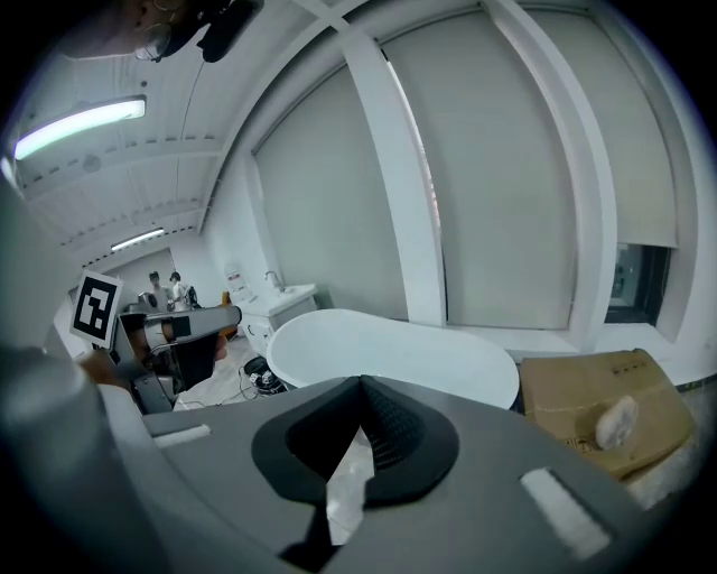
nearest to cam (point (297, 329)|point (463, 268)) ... point (463, 268)
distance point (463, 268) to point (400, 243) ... 0.42m
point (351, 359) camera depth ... 1.24m
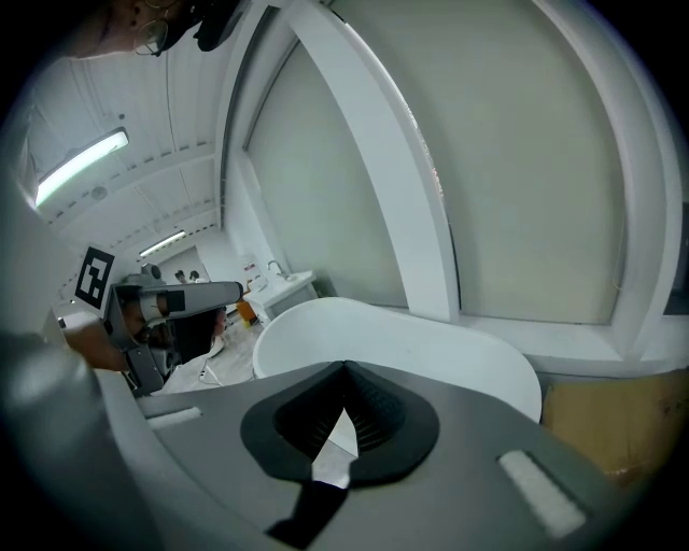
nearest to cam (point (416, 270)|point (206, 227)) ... point (416, 270)
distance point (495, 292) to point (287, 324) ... 1.23m
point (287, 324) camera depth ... 1.08m
